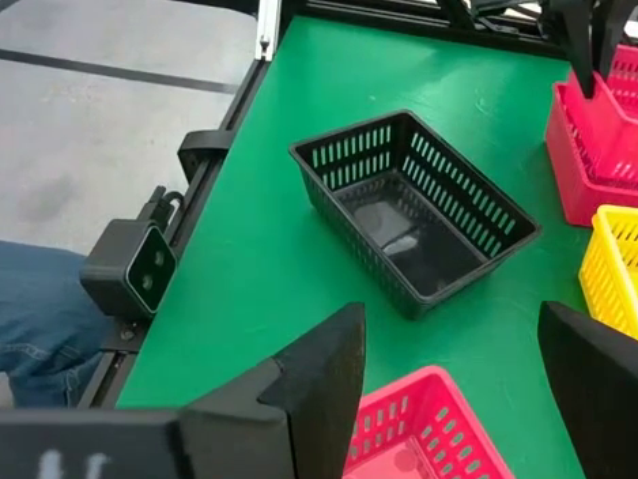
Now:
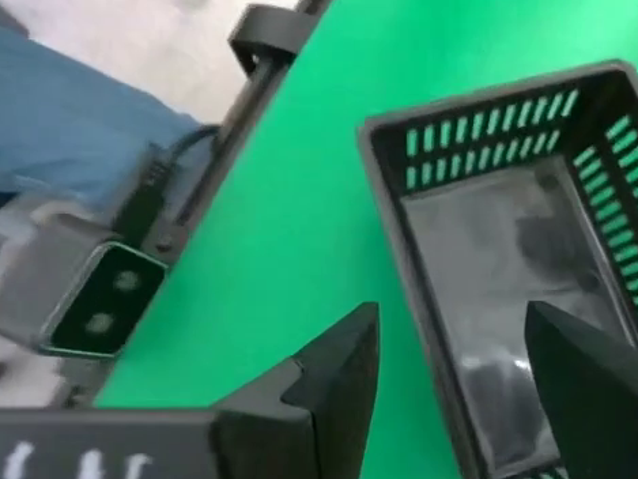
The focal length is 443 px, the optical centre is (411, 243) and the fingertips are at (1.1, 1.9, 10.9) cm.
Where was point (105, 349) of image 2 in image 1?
[150, 303]
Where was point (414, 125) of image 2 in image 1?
[314, 147]
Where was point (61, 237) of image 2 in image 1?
[123, 225]
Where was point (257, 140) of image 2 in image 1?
[215, 192]
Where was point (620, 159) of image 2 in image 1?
[426, 157]
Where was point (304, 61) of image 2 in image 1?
[234, 151]
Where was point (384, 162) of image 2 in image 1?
[305, 165]
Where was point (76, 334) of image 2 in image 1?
[138, 283]
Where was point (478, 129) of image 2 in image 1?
[347, 150]
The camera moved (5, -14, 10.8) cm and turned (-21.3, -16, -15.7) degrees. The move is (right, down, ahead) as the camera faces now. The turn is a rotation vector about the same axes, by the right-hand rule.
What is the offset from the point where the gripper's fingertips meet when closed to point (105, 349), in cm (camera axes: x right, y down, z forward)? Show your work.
In image 1: (150, 303)
Lens distortion: small
Without the rotation = (150, 303) rotated by (21.3, 16, 15.7) degrees = (305, 87)
Parallax in y = 87 - 349 = -262 px
Pixels from centre = 87 - 243 = -156 px
Depth = (focal length * move down - pixels from centre * move ahead) / parallax = (443 * (-14) - (-156) * 10.8) / (-262) = (-6202 - (-1684.8)) / (-262) = -4517.2 / (-262) = 17.2 cm
Right of the camera ~ -12.0 cm
Down from the camera ~ 4.2 cm
From the fingertips = (right, down, depth) - fingertips = (-12.0, 4.2, 17.2) - (1.1, 1.9, 10.9) = (-13.1, 2.3, 6.3) cm
Between the fingers? no
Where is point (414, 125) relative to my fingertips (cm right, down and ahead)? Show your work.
In image 1: (314, 147)
Lens distortion: small
Without the rotation = (314, 147) rotated by (21.3, 16, 15.7) degrees = (493, -56)
Parallax in y = -56 - 125 = -181 px
Pixels from centre = -56 - 243 = -299 px
Depth = (focal length * move down - pixels from centre * move ahead) / parallax = (443 * (-14) - (-299) * 10.8) / (-181) = (-6202 - (-3229.2)) / (-181) = -2972.8 / (-181) = 16.4 cm
Right of the camera = (x - centre x) * depth / focal length = (414 - 411) * 16.4 / 443 = 0.1 cm
Down from the camera = (y - centre y) * depth / focal length = (125 - 243) * 16.4 / 443 = -4.4 cm
From the fingertips = (right, down, depth) - fingertips = (0.1, -4.4, 16.4) - (1.1, 1.9, 10.9) = (-1.0, -6.3, 5.5) cm
Between the fingers? no
